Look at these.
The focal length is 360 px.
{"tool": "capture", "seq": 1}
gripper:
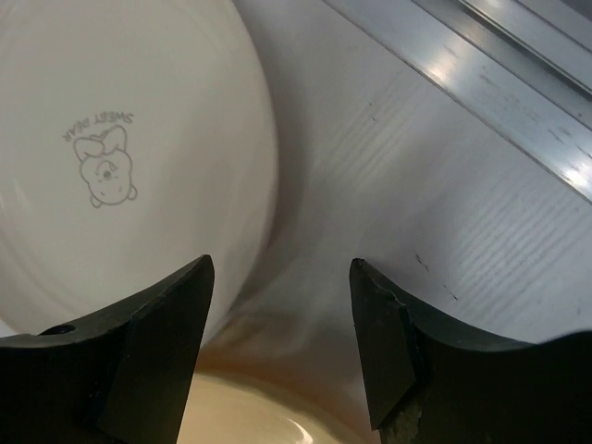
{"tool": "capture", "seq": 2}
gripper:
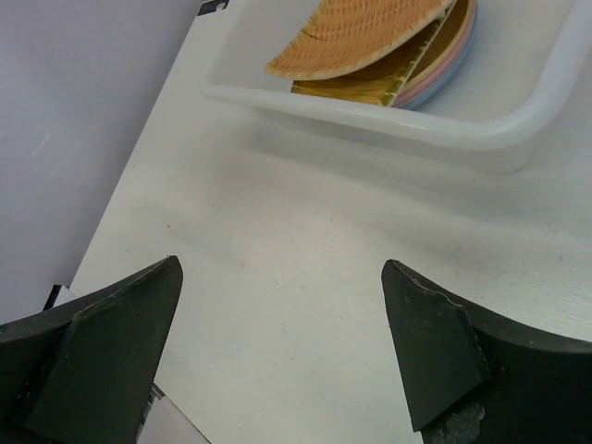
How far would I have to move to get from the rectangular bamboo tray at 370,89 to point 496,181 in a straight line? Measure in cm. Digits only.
14.6

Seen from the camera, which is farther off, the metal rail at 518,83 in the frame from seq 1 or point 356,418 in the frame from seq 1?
point 356,418 in the frame from seq 1

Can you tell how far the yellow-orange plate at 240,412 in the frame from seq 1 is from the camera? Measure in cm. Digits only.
17.5

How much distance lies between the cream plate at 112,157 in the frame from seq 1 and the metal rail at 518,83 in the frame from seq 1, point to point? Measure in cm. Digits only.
17.8

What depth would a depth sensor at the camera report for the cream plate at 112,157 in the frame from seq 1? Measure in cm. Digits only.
17.9

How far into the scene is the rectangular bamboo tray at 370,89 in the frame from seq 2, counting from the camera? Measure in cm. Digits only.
35.2

